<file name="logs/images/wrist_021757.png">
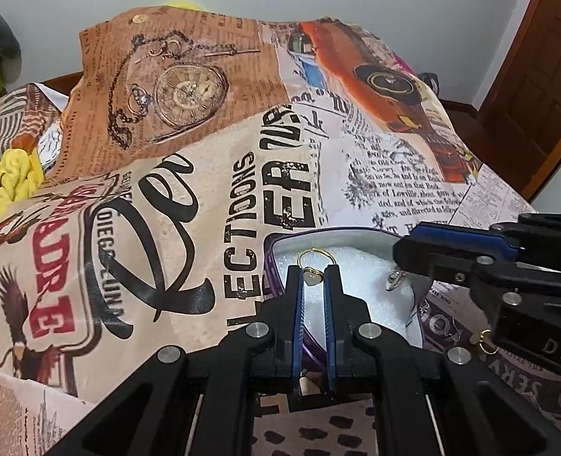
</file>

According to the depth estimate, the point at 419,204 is 24.3 cm from the camera.
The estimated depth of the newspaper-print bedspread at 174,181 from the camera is 24.5 cm.
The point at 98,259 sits 17.4 cm from the camera.
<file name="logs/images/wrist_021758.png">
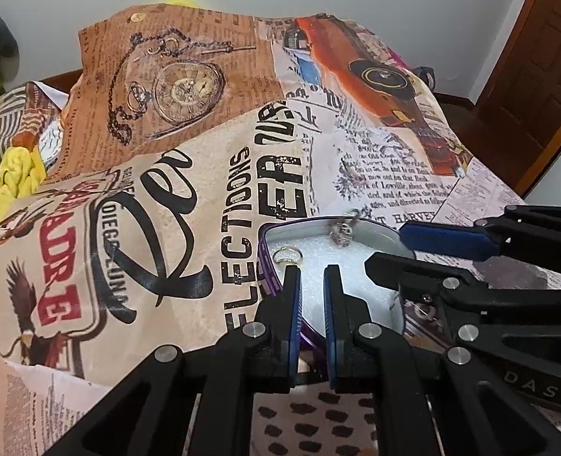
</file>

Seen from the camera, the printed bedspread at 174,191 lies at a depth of 24.7 cm.
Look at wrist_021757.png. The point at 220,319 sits 16.8 cm from the camera.
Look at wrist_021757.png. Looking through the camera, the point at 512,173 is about 138.8 cm away.
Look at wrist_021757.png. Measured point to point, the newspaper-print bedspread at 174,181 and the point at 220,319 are 13.7 cm apart.
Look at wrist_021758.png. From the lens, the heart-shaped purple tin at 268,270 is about 16.4 cm away.
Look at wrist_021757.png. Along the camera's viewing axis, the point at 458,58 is 139.4 cm out.
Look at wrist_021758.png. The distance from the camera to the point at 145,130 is 40.2 cm.
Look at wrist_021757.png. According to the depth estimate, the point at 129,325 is 16.7 cm from the camera.
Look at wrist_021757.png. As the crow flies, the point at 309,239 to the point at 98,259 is 14.8 cm.
